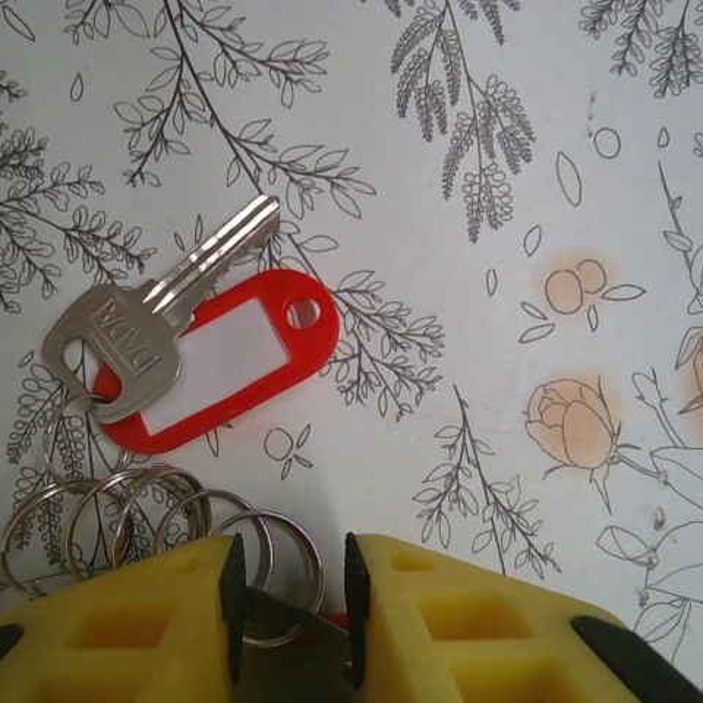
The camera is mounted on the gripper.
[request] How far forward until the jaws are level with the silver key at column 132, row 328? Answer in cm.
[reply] 3.1 cm.
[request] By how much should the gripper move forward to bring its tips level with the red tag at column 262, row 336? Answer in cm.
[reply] 3.2 cm.
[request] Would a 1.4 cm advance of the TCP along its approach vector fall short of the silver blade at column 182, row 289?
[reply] Yes.
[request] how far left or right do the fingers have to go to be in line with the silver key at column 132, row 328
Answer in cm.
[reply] Left: 3.1 cm.
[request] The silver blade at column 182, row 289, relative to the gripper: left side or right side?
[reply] Left.
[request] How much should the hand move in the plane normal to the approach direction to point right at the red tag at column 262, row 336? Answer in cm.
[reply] Left: 0.6 cm, up: 2.6 cm.
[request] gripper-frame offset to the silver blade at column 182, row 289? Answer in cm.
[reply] Left: 2.2 cm, up: 3.4 cm, forward: 3.6 cm.
